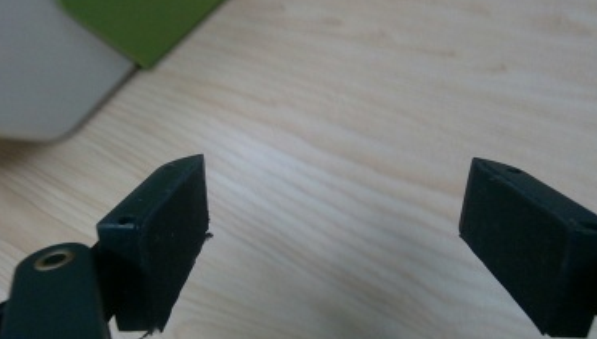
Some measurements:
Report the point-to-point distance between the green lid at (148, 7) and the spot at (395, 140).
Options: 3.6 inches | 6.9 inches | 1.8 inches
6.9 inches

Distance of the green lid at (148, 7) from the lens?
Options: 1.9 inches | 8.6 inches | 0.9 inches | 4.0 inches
8.6 inches

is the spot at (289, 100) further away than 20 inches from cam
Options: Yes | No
No

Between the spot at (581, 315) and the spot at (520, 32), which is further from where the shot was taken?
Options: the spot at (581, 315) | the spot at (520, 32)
the spot at (520, 32)

